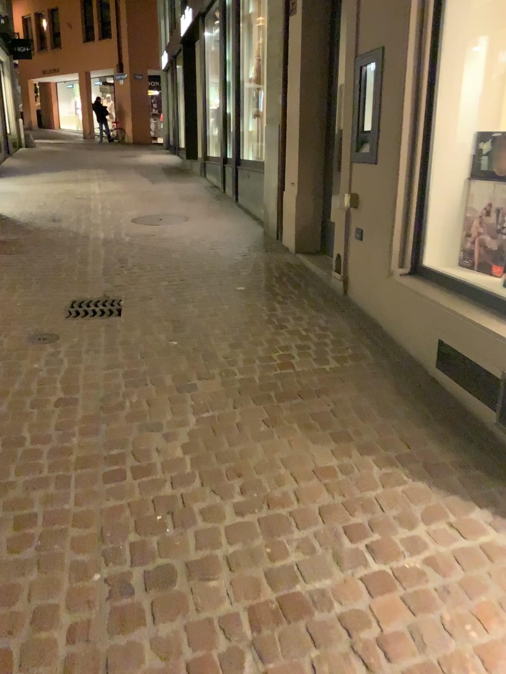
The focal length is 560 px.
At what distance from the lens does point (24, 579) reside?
1.66 m

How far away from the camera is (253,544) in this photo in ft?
5.87

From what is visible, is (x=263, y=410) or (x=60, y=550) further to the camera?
(x=263, y=410)

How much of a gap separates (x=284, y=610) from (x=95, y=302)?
289cm

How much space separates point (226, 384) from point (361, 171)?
1808 mm

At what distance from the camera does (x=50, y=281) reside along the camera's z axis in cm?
450

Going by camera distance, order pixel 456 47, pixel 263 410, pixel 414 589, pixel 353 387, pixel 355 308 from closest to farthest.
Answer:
pixel 414 589, pixel 263 410, pixel 353 387, pixel 456 47, pixel 355 308

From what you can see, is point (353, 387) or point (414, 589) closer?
point (414, 589)

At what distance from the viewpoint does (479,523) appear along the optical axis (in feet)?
6.07

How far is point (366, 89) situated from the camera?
140 inches

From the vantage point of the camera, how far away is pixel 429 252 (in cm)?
333

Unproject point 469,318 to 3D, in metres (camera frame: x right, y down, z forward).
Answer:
(1.00, -0.05, 2.56)

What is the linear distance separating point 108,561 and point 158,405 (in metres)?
0.96

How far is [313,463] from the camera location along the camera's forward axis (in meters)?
2.19

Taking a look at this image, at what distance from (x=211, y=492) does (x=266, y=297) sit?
219 centimetres

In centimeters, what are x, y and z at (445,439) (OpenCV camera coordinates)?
(80, 46, 232)

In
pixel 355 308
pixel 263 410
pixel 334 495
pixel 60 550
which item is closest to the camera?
pixel 60 550

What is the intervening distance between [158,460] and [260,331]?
1.40m

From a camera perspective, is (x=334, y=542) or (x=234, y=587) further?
(x=334, y=542)

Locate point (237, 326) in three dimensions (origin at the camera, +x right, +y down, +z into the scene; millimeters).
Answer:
(-94, -20, 3553)

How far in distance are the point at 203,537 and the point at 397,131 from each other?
8.05ft

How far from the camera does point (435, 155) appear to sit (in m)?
3.19

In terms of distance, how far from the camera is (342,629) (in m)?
1.50
